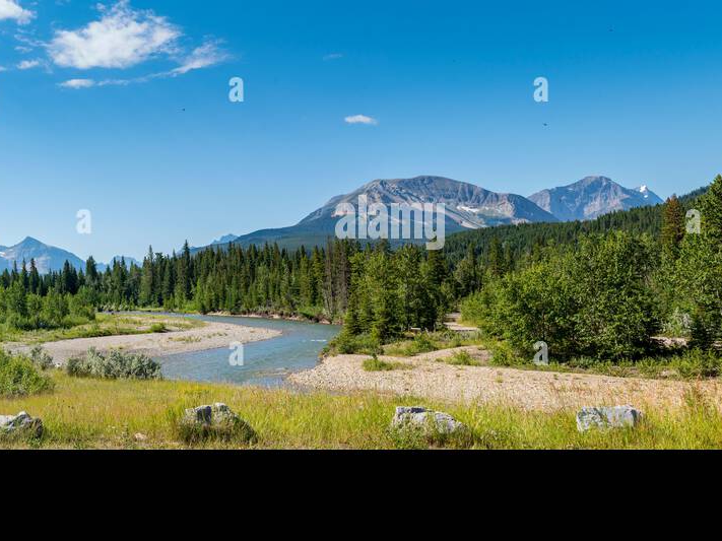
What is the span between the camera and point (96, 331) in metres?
73.8

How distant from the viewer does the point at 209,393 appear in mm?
16560

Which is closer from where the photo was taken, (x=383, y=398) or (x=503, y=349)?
(x=383, y=398)

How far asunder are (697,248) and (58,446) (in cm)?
4278

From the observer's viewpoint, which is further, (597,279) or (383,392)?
(597,279)

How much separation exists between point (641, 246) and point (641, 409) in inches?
2766

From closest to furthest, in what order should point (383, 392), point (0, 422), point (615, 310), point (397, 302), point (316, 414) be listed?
point (0, 422), point (316, 414), point (383, 392), point (615, 310), point (397, 302)

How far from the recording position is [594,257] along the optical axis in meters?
35.9

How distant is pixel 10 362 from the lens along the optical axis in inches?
819

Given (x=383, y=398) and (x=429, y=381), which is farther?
(x=429, y=381)

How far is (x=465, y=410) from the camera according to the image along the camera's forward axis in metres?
10.2

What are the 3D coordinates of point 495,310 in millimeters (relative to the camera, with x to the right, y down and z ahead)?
(9285, 2724, 38910)

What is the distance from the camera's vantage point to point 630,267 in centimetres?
3583

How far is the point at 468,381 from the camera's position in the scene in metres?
29.4

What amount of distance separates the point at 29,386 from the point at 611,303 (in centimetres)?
2797

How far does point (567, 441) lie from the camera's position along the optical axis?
7771 mm

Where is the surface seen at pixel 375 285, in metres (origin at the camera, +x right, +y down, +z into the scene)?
(1.70, 1.69, 63.44)

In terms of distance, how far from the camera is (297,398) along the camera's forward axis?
45.2 feet

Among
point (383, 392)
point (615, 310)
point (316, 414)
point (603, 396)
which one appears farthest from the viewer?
point (615, 310)

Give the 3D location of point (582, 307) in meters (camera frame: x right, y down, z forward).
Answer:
(13.29, 2.19, 33.57)

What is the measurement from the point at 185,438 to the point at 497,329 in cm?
3189

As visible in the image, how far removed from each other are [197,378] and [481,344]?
75.0 ft

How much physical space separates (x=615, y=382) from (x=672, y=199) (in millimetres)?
56103
